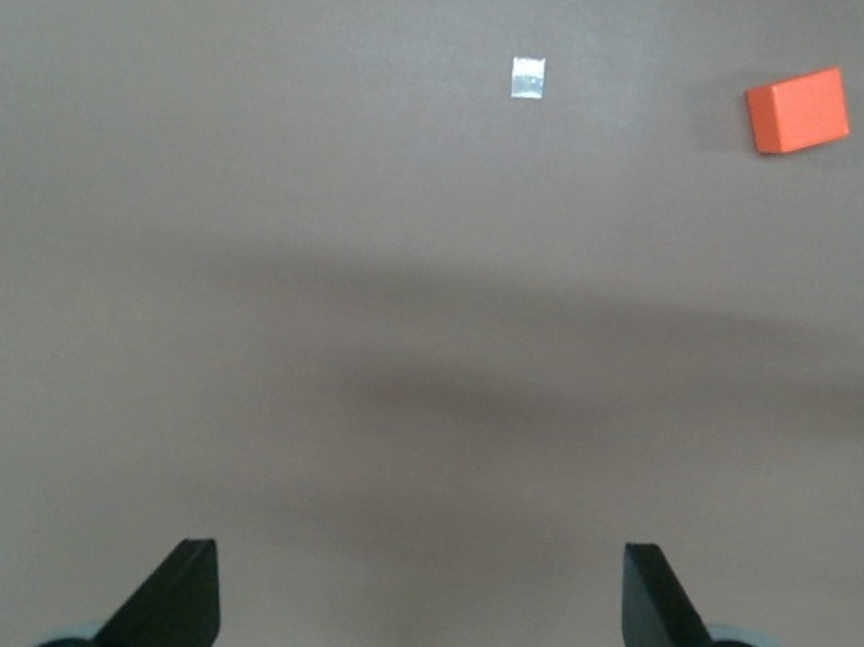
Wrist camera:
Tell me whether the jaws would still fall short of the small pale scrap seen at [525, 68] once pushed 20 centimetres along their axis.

yes

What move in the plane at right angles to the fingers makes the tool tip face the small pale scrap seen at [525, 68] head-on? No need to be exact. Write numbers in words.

six centimetres to the right, twenty-one centimetres up

